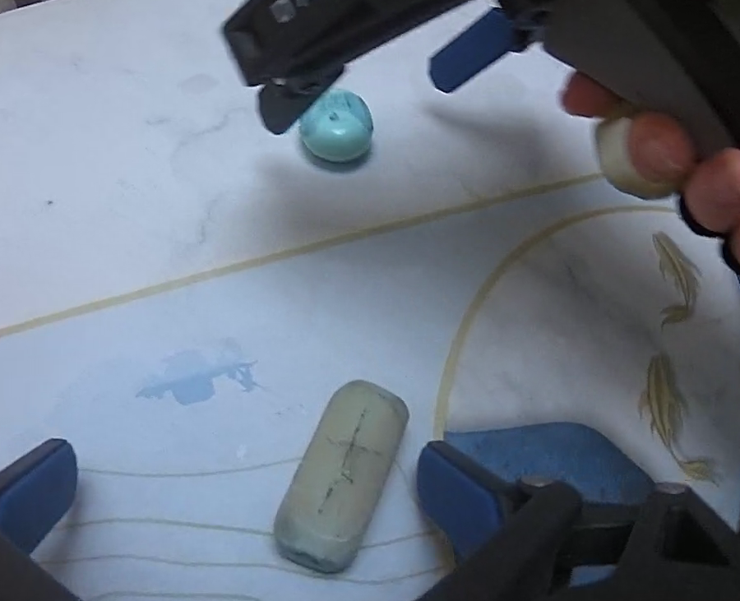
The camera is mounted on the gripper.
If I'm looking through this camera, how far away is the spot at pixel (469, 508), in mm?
That's 124 mm.

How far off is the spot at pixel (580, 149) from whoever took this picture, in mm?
Maybe 279 mm.

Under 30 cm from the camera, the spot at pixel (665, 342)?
Yes

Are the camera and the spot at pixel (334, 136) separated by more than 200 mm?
Yes

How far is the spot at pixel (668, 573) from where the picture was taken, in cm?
About 6.8 cm.

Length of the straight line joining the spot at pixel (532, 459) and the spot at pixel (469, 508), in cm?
Approximately 5.5 cm.

